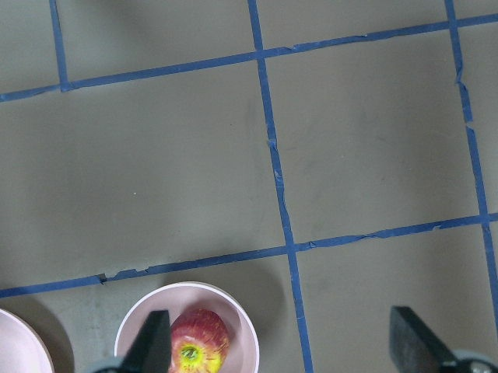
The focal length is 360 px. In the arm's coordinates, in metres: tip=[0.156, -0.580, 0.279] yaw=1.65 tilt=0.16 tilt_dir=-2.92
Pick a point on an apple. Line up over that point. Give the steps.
Apple: at (199, 333)
Spot straight below the gripper: (267, 248)
Gap right in the picture: about -0.075 m
Gap up in the picture: about -0.085 m
Picture right, in the arm's axes = (cos(yaw), sin(yaw)) = (cos(1.65), sin(1.65)) = (-0.079, 0.997)
Picture up, in the arm's axes = (-sin(yaw), cos(yaw)) = (-0.997, -0.079)
Move = gap right * picture right + gap up * picture up = -0.075 * (-0.079, 0.997) + (-0.085) * (-0.997, -0.079) = (0.091, -0.068) m
Goal = tip + move = (0.156, -0.580) + (0.091, -0.068) = (0.247, -0.648) m
Distance to move = sqrt(0.091^2 + (-0.068)^2) = 0.114 m
Lined up already (within 0.02 m)? 0.114 >= 0.02, so no
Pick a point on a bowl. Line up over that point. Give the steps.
Bowl: at (180, 297)
Spot straight below the gripper: (267, 248)
Gap right in the picture: about -0.106 m
Gap up in the picture: about -0.057 m
Picture right, in the arm's axes = (cos(yaw), sin(yaw)) = (cos(1.65), sin(1.65)) = (-0.079, 0.997)
Picture up, in the arm's axes = (-sin(yaw), cos(yaw)) = (-0.997, -0.079)
Move = gap right * picture right + gap up * picture up = -0.106 * (-0.079, 0.997) + (-0.057) * (-0.997, -0.079) = (0.065, -0.101) m
Goal = tip + move = (0.156, -0.580) + (0.065, -0.101) = (0.221, -0.681) m
Distance to move = sqrt(0.065^2 + (-0.101)^2) = 0.120 m
Lined up already (within 0.02 m)? 0.120 >= 0.02, so no
